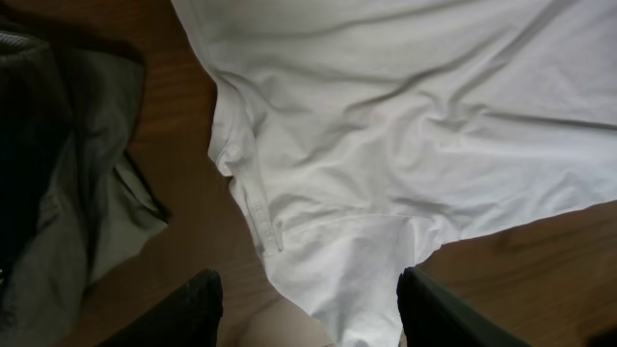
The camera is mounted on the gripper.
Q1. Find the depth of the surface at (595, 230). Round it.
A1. Approximately 35cm

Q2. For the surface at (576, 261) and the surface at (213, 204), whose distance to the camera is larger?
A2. The surface at (576, 261)

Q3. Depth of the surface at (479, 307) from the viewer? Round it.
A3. Approximately 34cm

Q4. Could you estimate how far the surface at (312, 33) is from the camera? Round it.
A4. Approximately 31cm

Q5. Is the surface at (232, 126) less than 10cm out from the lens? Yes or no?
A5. No

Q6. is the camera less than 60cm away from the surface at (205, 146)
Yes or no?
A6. Yes

